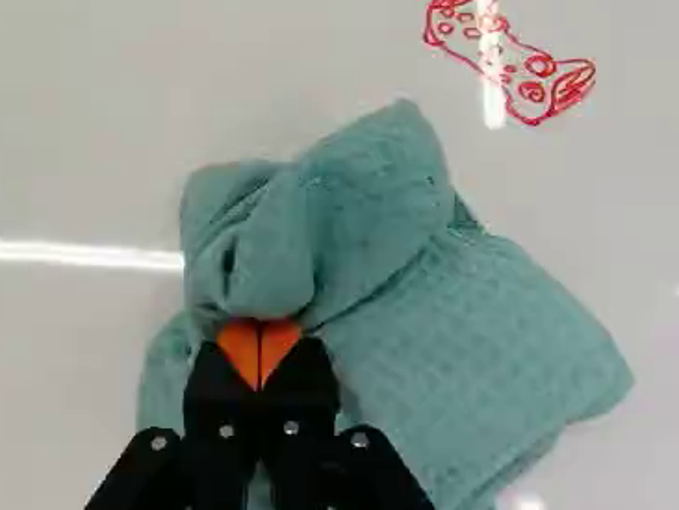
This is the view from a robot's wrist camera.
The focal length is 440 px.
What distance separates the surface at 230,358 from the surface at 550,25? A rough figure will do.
Just about 27 cm.

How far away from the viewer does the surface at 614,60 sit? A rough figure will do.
It's 28 cm away.

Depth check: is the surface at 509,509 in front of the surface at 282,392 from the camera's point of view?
no

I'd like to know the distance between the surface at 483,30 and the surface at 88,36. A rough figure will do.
Looks like 23 cm.

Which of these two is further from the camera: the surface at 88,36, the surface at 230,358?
the surface at 88,36

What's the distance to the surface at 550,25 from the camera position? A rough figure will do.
Roughly 28 cm from the viewpoint.

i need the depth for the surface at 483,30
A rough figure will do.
Estimated at 27 cm.

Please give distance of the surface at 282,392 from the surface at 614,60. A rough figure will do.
Roughly 28 cm.

